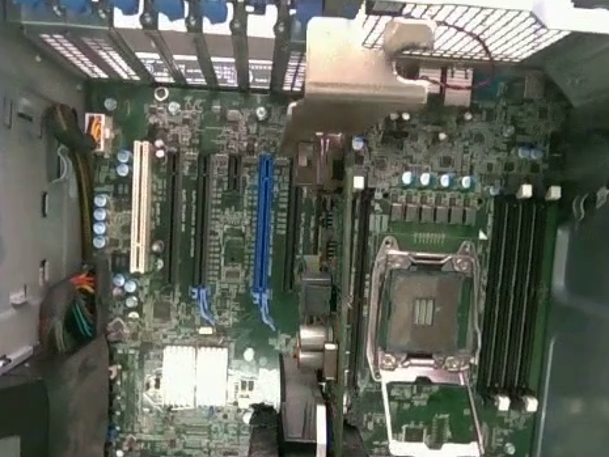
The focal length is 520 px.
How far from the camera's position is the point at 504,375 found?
1.208 ft

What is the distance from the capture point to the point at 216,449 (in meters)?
0.35

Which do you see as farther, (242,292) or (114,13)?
(242,292)

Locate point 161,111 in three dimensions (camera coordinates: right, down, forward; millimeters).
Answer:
(-95, -77, 345)

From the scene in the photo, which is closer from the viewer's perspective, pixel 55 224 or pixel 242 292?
pixel 55 224

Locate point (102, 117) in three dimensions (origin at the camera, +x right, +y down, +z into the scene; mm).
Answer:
(-125, -69, 319)

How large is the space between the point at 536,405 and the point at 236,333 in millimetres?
213

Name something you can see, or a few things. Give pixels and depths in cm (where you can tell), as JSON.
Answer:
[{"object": "green motherboard", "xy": [202, 341], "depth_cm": 34.8}, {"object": "gpu", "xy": [349, 70]}, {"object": "empty silver CPU socket", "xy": [424, 305], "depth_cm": 36.3}]

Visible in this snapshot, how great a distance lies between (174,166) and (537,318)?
275 millimetres

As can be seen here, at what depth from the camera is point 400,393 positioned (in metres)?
0.36

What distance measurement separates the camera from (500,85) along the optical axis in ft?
1.18

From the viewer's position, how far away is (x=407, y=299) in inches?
14.19

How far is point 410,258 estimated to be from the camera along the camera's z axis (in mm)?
359

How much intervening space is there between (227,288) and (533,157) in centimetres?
22.8

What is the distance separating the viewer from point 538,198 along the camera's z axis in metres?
0.36

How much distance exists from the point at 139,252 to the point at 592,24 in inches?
10.71

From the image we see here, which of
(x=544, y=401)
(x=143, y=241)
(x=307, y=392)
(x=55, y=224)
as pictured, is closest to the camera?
(x=307, y=392)

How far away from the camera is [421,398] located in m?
0.36
